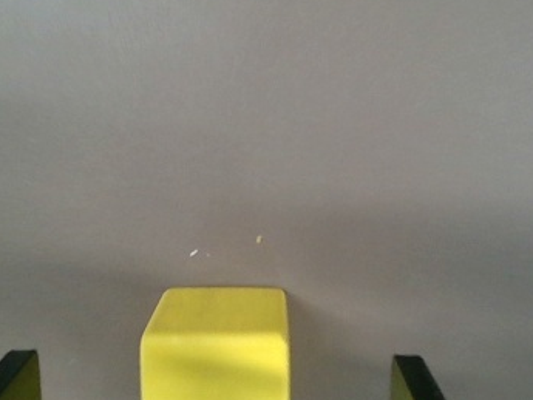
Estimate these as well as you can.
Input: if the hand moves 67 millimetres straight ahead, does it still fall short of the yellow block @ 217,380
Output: No
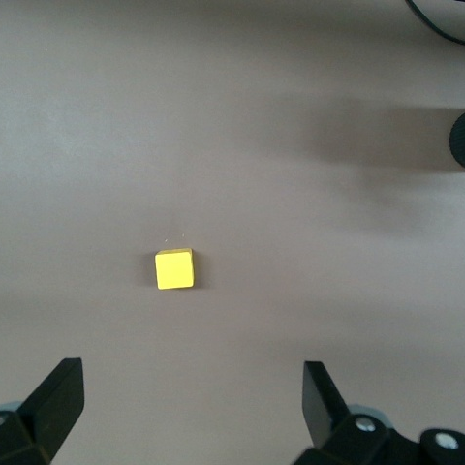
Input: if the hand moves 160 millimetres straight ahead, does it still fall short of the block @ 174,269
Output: Yes
